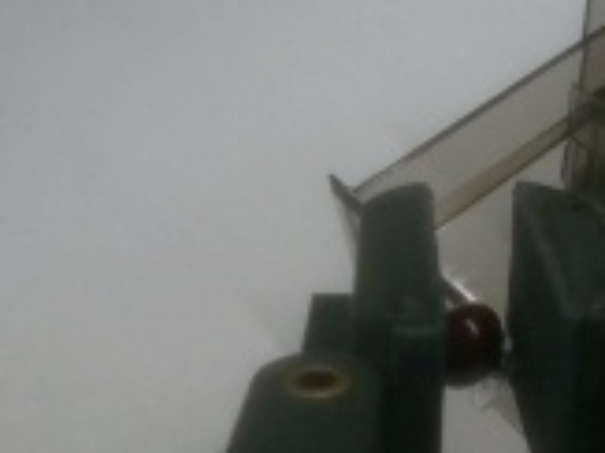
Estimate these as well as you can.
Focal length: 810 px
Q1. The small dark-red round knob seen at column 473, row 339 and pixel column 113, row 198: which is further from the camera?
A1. pixel column 113, row 198

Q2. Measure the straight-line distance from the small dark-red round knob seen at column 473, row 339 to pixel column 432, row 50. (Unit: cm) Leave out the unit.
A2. 21.8

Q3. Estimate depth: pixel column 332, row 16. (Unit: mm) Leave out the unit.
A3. 320

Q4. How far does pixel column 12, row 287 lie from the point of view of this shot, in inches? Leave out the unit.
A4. 9.6

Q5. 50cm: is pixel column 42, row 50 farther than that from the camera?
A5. No

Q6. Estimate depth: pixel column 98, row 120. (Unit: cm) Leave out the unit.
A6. 29.2

